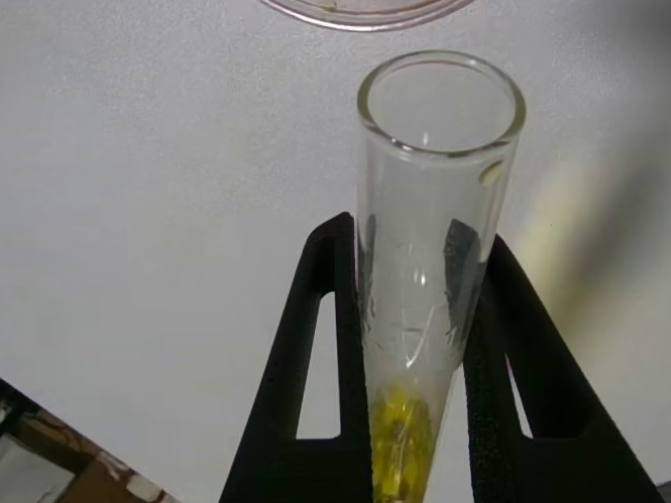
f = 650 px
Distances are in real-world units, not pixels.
Measure pixel 627,498 to pixel 625,72, straight line.
Answer: Best guess: 12.0 cm.
How far away does pixel 627,498 sit from the point where this was shot?
Answer: Around 7.1 cm.
Tell me which of pixel 633,184 and pixel 299,119 is more distant from the lens.
Answer: Pixel 299,119 is the more distant one.
What distance separates pixel 625,72 from the camera?
Answer: 15.9 cm.
How far off is pixel 633,184 from pixel 299,119?
Answer: Around 10.1 cm, point to point.
Camera-wise, pixel 149,313 or pixel 94,121, which is closer?
Answer: Pixel 94,121 is the nearer one.
